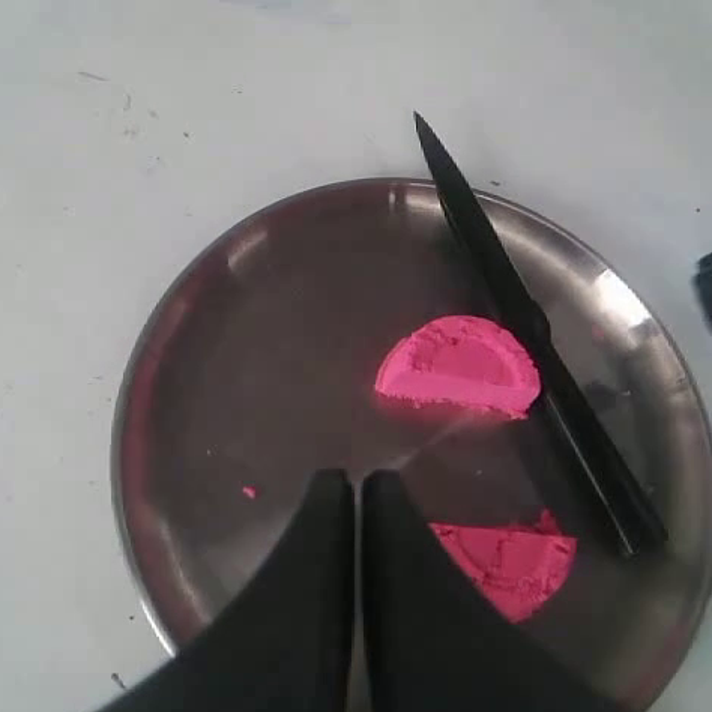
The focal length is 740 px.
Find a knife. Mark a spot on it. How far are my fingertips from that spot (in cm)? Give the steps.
Where the fingertips would meet: pixel (359, 524), depth ≈ 12.0 cm
Knife: pixel (637, 526), depth ≈ 32.2 cm
Forward = object depth - fingertip depth = 32.2 - 12.0 = 20.2 cm
Right of the fingertips ≈ 12.3 cm
Down from the fingertips ≈ 5.4 cm
Straight-line distance = √(forward² + right² + down²) = √(20.2² + 12.3² + 5.4²) = 24.3 cm
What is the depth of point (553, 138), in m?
0.423
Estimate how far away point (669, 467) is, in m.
0.340
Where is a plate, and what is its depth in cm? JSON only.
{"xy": [247, 397], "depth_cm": 32.8}
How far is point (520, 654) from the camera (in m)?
0.070
